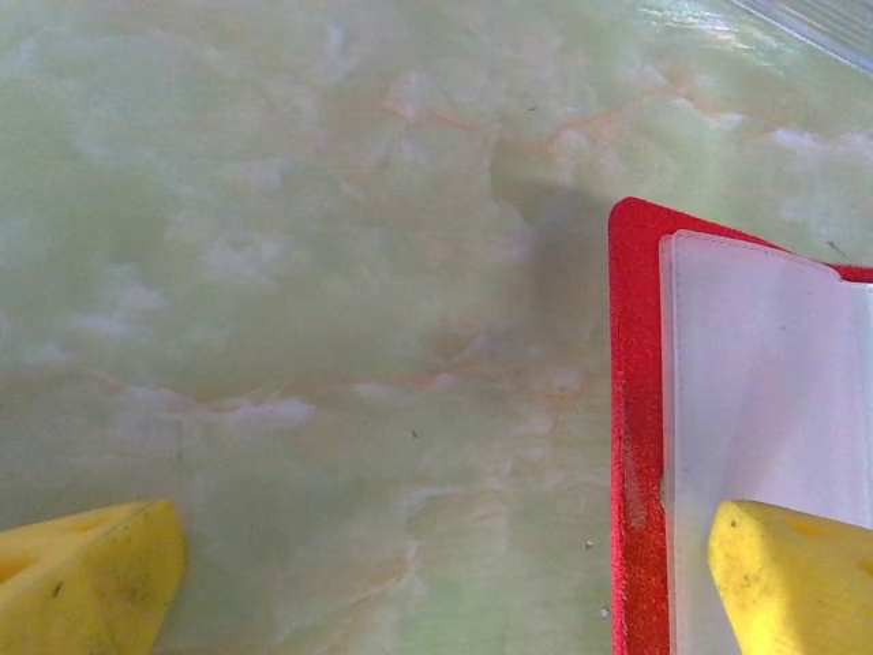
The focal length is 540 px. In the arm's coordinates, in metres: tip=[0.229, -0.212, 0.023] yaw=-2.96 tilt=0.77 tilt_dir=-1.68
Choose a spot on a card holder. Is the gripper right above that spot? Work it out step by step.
Card holder: at (759, 440)
Where the gripper would land: (427, 489)
Gap right in the image ~ 0.071 m
Gap up in the image ~ 0.010 m
Image right, in the arm's axes = (cos(yaw), sin(yaw)) = (cos(-2.96), sin(-2.96)) = (-0.984, -0.181)
Image up, in the arm's axes = (-sin(yaw), cos(yaw)) = (0.181, -0.984)
Move = gap right * image right + gap up * image up = 0.071 * (-0.984, -0.181) + 0.010 * (0.181, -0.984) = (-0.068, -0.023) m
Goal = tip + move = (0.229, -0.212) + (-0.068, -0.023) = (0.161, -0.235) m
Distance to move = sqrt((-0.068)**2 + (-0.023)**2) = 0.072 m
Lined up (within 0.02 m)? 0.072 >= 0.02, so no
